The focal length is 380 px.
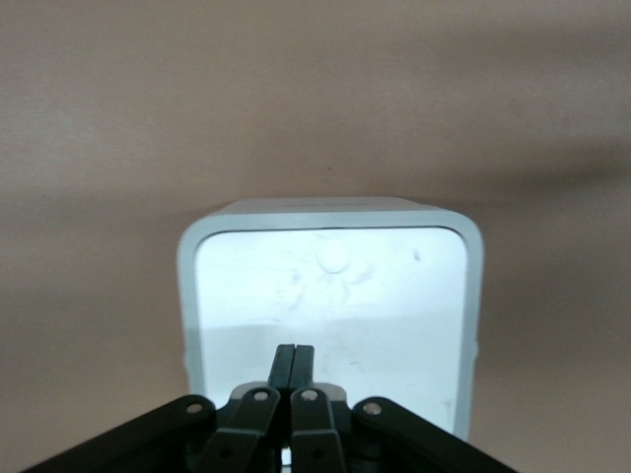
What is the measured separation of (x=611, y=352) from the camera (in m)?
0.335

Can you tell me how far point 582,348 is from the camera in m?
0.332

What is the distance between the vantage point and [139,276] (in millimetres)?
298

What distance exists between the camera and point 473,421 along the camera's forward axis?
13.49 inches

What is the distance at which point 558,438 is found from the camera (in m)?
0.352

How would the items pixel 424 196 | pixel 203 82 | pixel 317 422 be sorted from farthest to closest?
pixel 424 196 > pixel 203 82 > pixel 317 422

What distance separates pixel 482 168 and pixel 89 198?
298 millimetres

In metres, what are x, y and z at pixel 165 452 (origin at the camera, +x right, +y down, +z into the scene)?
(-0.040, 0.056, 0.099)

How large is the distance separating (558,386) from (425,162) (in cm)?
23.9

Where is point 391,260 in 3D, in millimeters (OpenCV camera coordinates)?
(34, 9, 178)

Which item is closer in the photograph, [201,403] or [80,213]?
[201,403]

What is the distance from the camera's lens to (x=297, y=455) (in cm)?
8.5

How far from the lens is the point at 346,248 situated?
17.6 cm

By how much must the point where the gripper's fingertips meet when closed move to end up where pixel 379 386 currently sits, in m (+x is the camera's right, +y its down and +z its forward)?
(0.040, 0.011, 0.025)

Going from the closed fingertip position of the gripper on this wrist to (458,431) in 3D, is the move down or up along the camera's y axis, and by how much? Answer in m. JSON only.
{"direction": "down", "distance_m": 0.038}

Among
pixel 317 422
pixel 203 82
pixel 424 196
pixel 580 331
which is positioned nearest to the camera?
pixel 317 422

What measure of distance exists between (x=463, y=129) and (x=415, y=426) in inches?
9.51

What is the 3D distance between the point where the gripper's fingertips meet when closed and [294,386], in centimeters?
3.9

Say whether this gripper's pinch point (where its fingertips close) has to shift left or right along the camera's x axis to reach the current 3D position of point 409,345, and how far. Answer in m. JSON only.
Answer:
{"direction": "right", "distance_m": 0.055}

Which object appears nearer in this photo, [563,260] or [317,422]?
[317,422]

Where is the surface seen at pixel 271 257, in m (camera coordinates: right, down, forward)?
(-0.021, 0.008, 0.175)

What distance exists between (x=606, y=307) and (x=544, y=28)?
23.3 cm

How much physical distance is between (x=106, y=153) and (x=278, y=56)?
0.468 ft

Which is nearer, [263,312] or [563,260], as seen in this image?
[263,312]

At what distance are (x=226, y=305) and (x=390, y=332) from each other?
0.080 m

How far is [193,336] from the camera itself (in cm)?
18.1

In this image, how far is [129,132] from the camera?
27.4 centimetres
